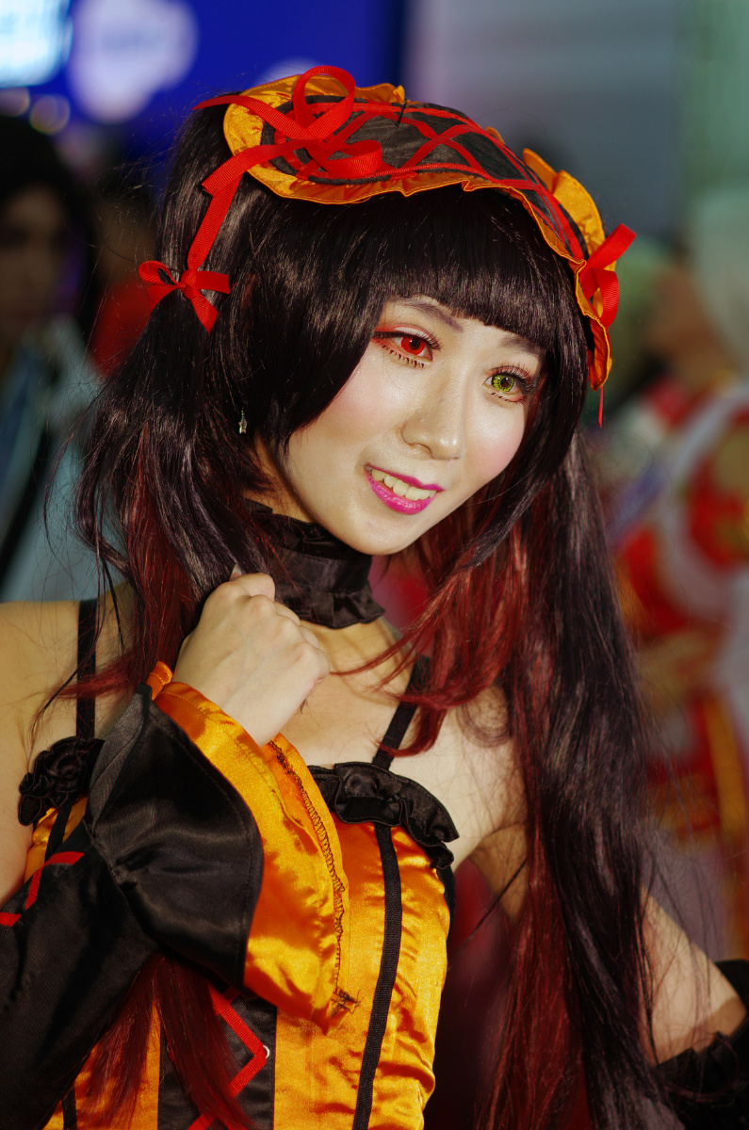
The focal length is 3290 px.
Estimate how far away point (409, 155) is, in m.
1.728
